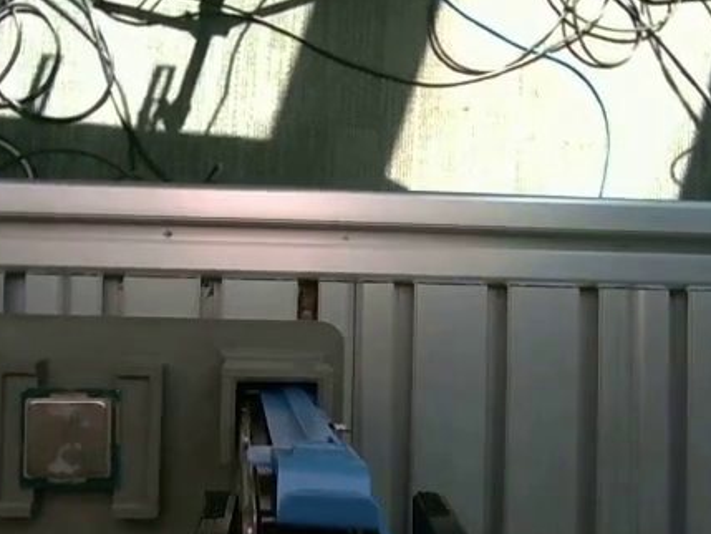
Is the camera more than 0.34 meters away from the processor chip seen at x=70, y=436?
No.
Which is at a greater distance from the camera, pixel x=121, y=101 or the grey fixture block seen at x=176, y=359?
Pixel x=121, y=101 is further away.
